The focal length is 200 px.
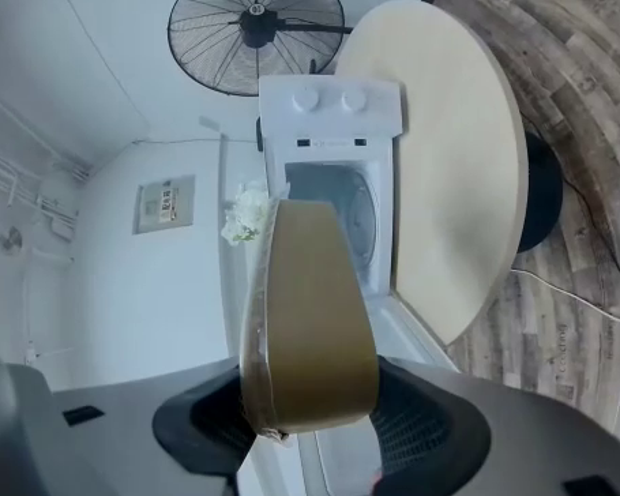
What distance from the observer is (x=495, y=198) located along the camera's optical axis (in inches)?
7.41

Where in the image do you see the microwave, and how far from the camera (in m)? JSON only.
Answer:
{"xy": [335, 130], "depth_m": 0.322}

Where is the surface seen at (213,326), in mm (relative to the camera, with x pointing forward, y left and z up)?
(1304, 674, -539)

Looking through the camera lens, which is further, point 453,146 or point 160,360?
point 160,360

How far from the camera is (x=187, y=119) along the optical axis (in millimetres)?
1518

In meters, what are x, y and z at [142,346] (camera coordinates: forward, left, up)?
(1.204, 1.256, -0.724)

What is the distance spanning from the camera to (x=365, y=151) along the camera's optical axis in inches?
14.22

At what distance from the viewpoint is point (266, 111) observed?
0.289 meters

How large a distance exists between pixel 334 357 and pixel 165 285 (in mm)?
1677

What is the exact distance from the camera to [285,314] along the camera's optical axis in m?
0.083

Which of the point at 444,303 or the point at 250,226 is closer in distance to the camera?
the point at 444,303

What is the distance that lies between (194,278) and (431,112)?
1569 millimetres

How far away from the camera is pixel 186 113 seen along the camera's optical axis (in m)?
1.460

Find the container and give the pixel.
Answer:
[304, 312]

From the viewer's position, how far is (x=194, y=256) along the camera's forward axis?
140.7 cm

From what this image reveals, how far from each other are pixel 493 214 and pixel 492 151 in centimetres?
7.5

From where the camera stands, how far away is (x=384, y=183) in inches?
15.28

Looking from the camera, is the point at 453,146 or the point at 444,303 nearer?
the point at 453,146

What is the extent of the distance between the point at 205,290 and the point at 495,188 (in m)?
1.558
